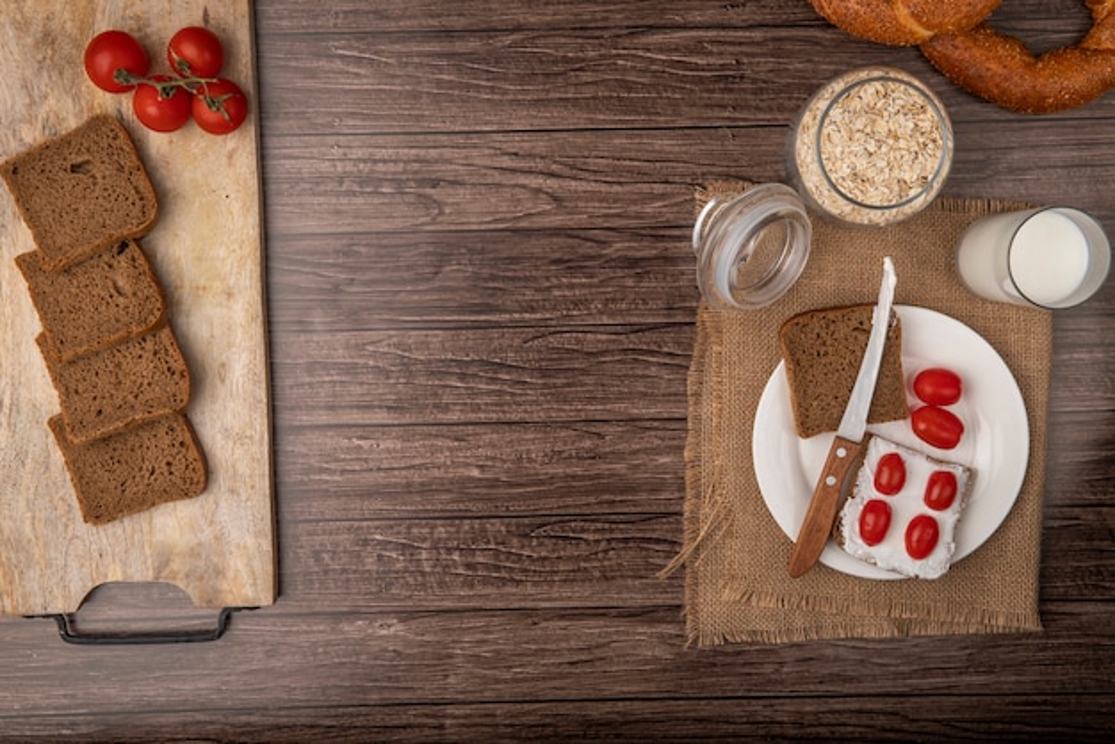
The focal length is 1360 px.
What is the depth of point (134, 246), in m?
0.98
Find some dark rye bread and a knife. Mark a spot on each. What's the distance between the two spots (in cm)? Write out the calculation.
Dark rye bread: pixel (134, 467), depth ≈ 100.0 cm
Knife: pixel (845, 442), depth ≈ 97.7 cm
Gap in the image plane ≈ 51.8 cm
Depth gap = 100.0 - 97.7 = 2.3 cm
Distance = sqrt(gap in the image plane^2 + depth gap^2) = sqrt(51.8^2 + 2.3^2) = 51.9 cm
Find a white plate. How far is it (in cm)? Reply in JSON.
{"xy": [976, 445], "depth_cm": 99.0}
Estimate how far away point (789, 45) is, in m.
1.00
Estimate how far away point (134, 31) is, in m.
0.98
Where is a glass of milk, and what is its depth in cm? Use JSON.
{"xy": [1035, 257], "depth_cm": 94.9}
